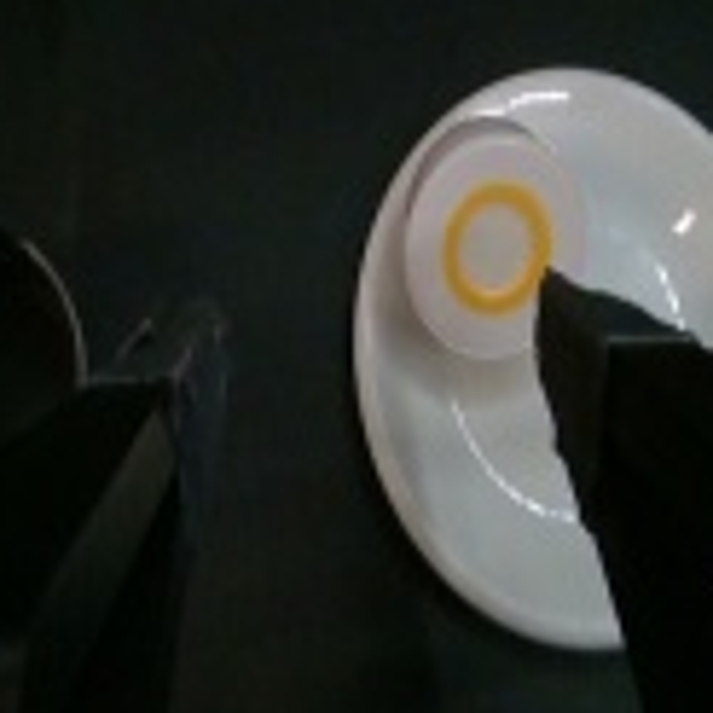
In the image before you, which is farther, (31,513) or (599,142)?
(599,142)

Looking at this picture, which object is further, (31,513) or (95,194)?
(95,194)

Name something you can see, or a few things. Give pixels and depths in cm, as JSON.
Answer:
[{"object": "small plate", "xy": [495, 489], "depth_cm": 21.0}]

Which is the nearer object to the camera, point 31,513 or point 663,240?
point 31,513

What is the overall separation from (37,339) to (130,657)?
117 millimetres

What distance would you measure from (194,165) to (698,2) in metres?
0.137

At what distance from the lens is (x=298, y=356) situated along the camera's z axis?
22.0 cm

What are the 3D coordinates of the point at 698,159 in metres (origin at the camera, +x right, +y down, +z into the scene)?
(0.084, -0.036, 0.221)

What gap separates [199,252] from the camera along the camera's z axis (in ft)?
0.741

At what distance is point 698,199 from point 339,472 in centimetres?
10.0

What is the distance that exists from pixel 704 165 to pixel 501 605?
9.4 centimetres

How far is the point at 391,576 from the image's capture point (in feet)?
0.685

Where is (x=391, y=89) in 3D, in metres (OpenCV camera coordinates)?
(0.009, -0.052, 0.234)

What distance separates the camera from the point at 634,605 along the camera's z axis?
0.392 ft

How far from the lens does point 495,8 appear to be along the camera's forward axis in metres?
0.238

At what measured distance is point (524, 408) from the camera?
0.214 metres

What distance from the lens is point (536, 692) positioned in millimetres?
203

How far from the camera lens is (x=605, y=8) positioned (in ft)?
0.778
